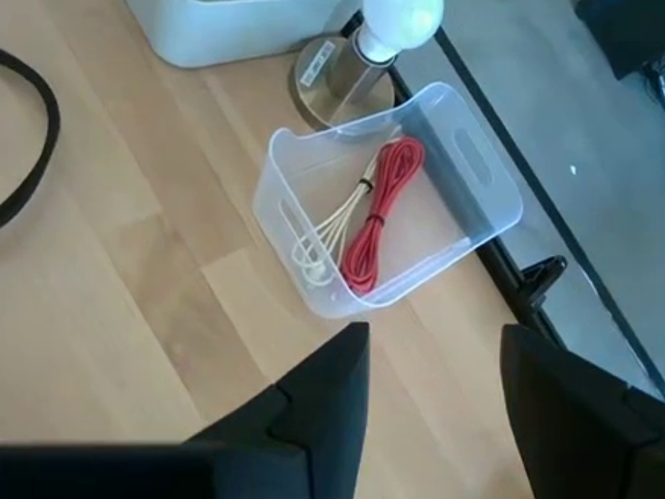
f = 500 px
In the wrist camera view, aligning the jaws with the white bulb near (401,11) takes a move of 0.6 cm left and 9.8 cm up.
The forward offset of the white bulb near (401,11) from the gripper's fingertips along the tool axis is 28.6 cm.
